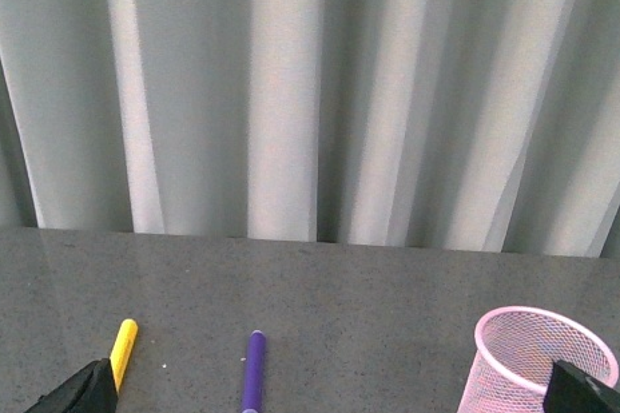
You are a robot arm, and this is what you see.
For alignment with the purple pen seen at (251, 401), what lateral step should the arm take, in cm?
Left: 2.8cm.
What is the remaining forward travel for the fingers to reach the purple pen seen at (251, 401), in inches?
Roughly 9.3in.
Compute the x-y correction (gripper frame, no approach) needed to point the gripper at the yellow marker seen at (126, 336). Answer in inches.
Left: 5.6in / down: 8.7in.
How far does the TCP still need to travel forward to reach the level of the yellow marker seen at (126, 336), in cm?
Roughly 30.7cm.
